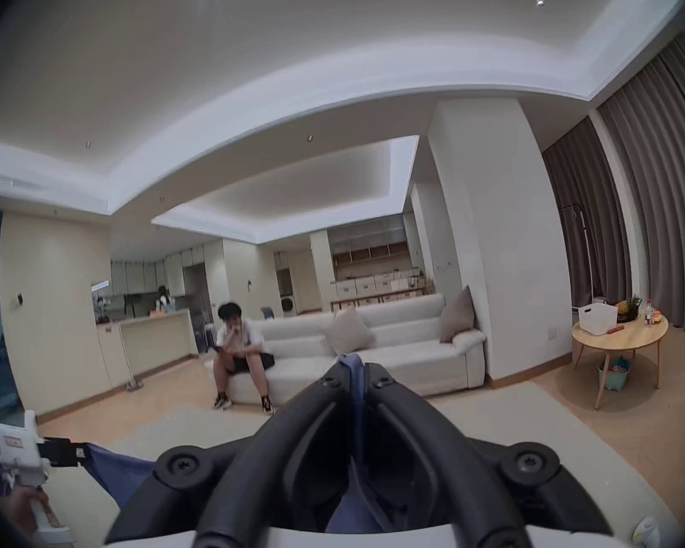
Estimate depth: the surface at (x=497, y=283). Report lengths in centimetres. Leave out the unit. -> 150.4
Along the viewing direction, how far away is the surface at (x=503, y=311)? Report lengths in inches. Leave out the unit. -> 58.9
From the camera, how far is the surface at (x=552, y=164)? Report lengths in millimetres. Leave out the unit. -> 2369
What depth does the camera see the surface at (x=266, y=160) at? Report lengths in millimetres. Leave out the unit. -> 2197
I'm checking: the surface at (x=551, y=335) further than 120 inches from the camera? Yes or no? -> No
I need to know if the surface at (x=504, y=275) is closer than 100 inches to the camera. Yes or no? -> Yes
